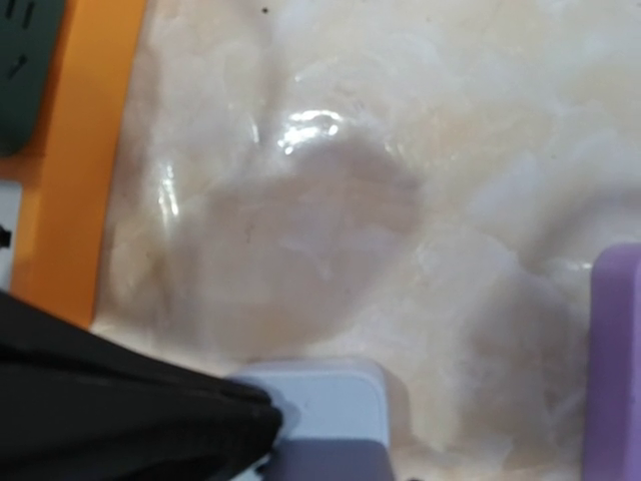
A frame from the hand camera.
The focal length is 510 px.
How far off is point <270, 227> from whoever took this picture in millimeters? A rough figure will do.
~150 millimeters
Out of point <335, 141> and point <182, 424>, which is closer in?
point <182, 424>
Which object, point <232, 104> or point <129, 434>, has more distance to the camera?
point <232, 104>
